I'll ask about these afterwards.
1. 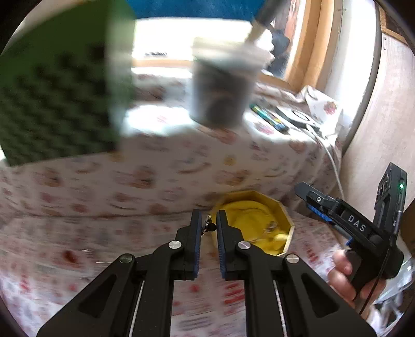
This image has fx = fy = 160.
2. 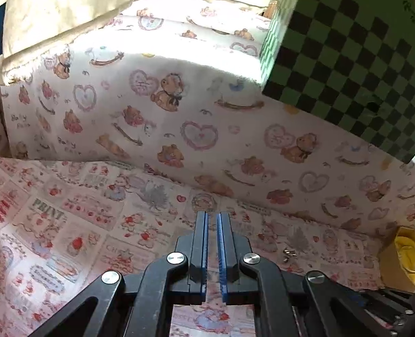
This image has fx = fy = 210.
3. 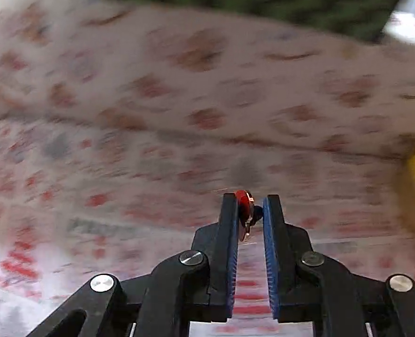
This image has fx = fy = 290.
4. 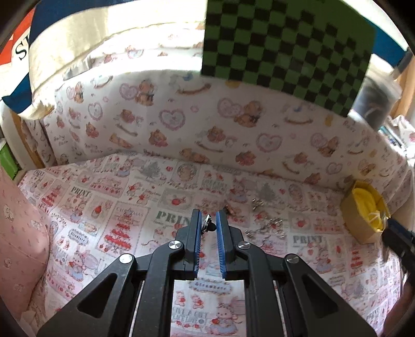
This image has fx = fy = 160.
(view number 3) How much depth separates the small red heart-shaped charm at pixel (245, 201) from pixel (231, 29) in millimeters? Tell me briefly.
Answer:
Pixel (231, 29) is 52 millimetres farther back.
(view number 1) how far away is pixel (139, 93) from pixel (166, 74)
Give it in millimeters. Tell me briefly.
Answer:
Roughly 49 millimetres in a straight line.
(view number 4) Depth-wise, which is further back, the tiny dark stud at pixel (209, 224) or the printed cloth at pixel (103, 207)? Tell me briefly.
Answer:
The printed cloth sits farther back.
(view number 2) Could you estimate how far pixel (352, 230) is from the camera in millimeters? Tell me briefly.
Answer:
About 246 millimetres from the camera.
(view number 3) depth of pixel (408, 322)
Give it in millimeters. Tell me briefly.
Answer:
I'd estimate 49 millimetres.
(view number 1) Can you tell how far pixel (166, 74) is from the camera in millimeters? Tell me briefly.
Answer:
It's about 200 millimetres away.
